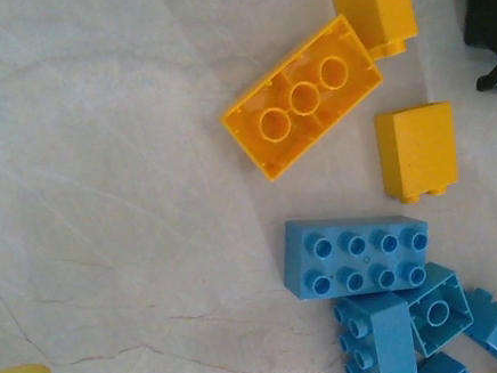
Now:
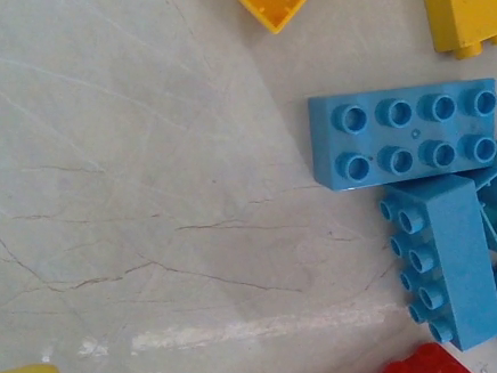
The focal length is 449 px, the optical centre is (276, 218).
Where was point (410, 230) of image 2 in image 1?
[357, 336]
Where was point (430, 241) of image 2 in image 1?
[371, 344]
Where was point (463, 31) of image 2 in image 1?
[406, 186]
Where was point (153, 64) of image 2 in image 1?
[168, 186]
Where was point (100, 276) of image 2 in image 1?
[96, 355]
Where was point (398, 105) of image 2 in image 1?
[356, 240]
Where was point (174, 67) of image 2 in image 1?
[185, 190]
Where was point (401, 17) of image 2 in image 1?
[362, 166]
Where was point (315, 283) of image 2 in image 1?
[275, 369]
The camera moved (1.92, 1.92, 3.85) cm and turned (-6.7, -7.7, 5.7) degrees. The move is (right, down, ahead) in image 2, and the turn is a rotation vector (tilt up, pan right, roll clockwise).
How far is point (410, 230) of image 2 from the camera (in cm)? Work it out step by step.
Same point in image 1: (357, 336)
Lens distortion: small
Without the rotation = (357, 336) rotated by (6.7, 7.7, -5.7) degrees = (428, 273)
Parallax in y = 273 - 230 = 43 px
Pixels from centre = 273 - 218 = 55 px
Depth = (focal length · move down - pixels from centre · move ahead) / parallax = (449 · 1.92 - 55 · 3.85) / 43 = (862.08 - 211.75) / 43 = 650.33 / 43 = 15.1 cm
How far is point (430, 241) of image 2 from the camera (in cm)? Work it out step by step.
Same point in image 1: (371, 344)
Lens distortion: small
Without the rotation = (371, 344) rotated by (6.7, 7.7, -5.7) degrees = (443, 280)
Parallax in y = 280 - 241 = 39 px
Pixels from centre = 280 - 218 = 62 px
Depth = (focal length · move down - pixels from centre · move ahead) / parallax = (449 · 1.92 - 62 · 3.85) / 39 = (862.08 - 238.7) / 39 = 623.38 / 39 = 16.0 cm
